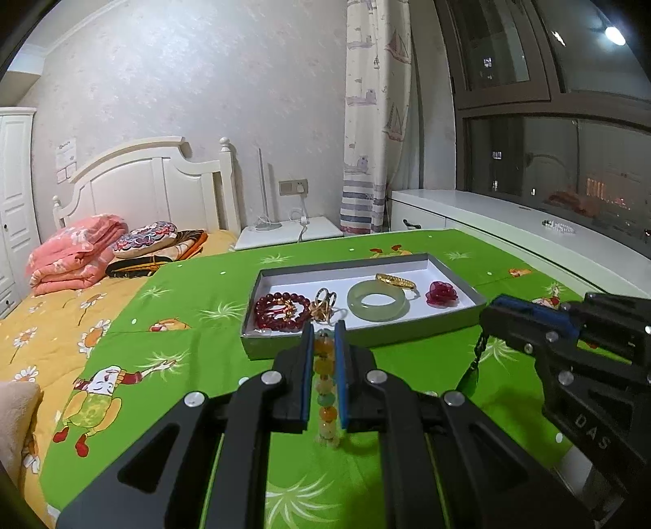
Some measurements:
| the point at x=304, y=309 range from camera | 32.3 cm. |
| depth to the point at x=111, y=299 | 71.5 cm. |
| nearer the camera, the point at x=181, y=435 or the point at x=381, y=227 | The point at x=181, y=435. |
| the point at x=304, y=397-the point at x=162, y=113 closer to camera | The point at x=304, y=397. |
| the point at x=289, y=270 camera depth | 39.9 cm. |
